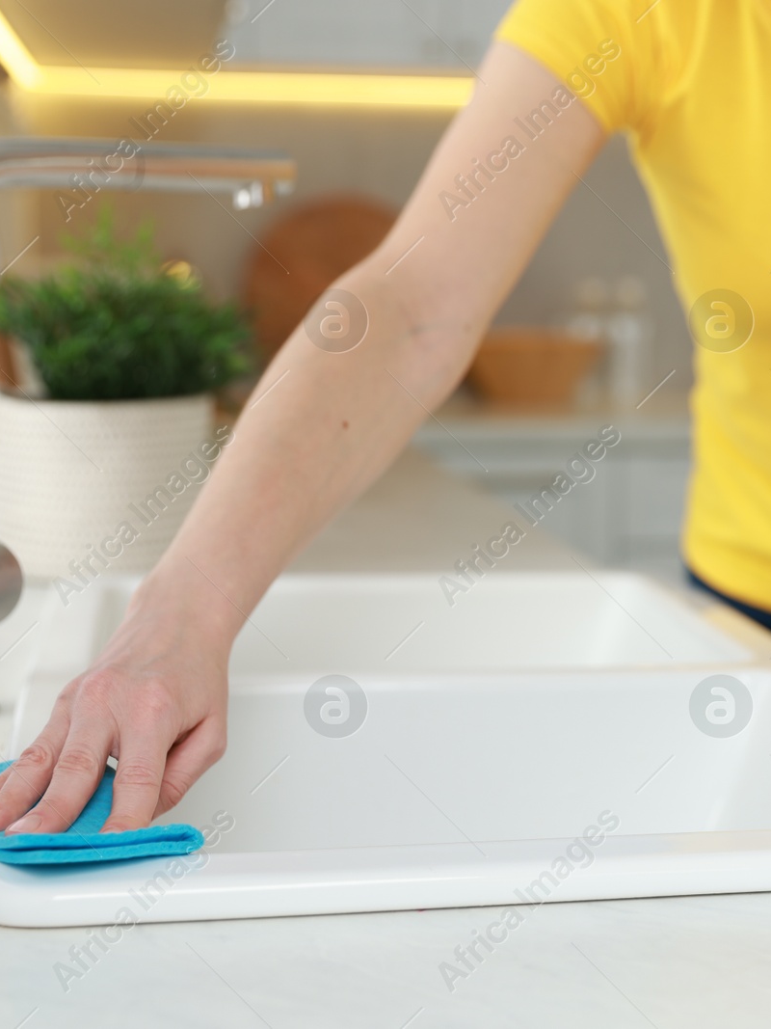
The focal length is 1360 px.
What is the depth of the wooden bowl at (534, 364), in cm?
283.0
